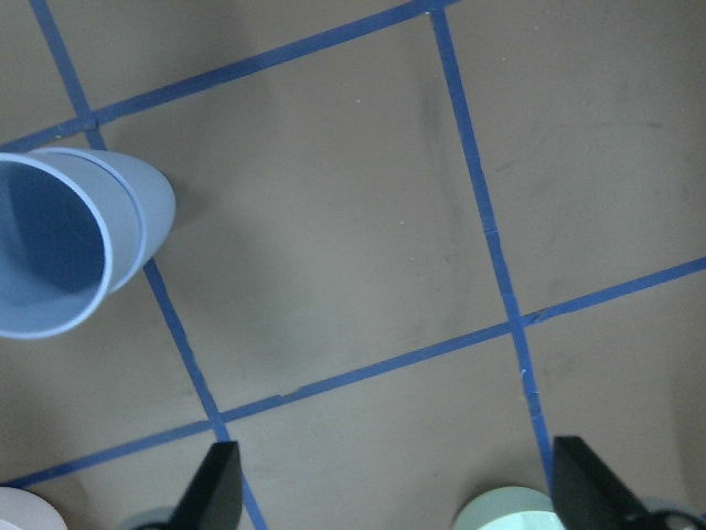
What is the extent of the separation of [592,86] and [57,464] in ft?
1.606

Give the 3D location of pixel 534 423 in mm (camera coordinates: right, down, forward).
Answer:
(146, 129, 419)

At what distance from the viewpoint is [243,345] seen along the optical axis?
0.387 meters

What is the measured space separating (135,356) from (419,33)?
0.306 meters

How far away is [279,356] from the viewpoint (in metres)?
0.391

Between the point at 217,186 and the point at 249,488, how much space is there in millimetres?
247

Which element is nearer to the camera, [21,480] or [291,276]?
[291,276]

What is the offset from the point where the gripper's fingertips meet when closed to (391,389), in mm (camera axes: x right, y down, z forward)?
(16, 40, 243)

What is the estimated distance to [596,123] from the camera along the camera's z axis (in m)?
0.358

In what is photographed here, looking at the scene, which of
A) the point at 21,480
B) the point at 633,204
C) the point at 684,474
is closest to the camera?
the point at 633,204

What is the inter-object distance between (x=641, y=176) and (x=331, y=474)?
33.1 centimetres

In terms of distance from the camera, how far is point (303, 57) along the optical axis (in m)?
0.337

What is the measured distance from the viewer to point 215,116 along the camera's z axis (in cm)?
34.3

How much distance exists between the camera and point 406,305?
38.6cm

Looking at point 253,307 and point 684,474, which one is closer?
point 253,307

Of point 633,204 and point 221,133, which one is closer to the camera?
point 221,133

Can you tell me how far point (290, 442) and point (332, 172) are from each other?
0.216 meters

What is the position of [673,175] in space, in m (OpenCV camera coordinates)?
(0.231, -0.065, 0.371)

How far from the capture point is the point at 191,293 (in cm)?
37.5

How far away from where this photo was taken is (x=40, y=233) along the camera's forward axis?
30.3cm

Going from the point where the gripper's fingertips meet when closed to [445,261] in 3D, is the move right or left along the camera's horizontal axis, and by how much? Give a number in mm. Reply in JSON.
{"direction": "right", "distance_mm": 54}

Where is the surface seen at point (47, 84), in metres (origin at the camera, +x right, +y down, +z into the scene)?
(-0.200, -0.117, 0.332)

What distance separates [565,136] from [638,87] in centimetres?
5.8

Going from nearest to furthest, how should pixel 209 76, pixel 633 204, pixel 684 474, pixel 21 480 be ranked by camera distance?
1. pixel 209 76
2. pixel 633 204
3. pixel 21 480
4. pixel 684 474

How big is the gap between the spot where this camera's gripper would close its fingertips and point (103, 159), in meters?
0.218

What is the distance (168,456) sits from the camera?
16.06 inches

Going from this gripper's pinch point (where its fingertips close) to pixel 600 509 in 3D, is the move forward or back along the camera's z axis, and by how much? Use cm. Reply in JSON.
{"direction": "back", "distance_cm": 4.4}
